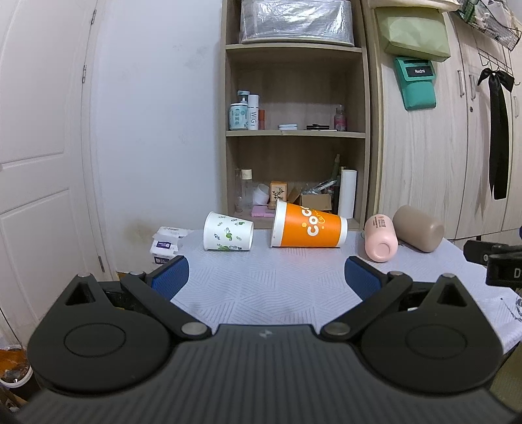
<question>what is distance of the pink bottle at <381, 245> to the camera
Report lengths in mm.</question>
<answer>367 millimetres.</answer>
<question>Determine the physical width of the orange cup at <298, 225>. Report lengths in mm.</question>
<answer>69 millimetres.</answer>
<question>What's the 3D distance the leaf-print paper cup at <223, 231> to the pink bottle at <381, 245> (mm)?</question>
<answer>268 millimetres.</answer>
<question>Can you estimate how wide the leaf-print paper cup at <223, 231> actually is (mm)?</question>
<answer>60 millimetres.</answer>
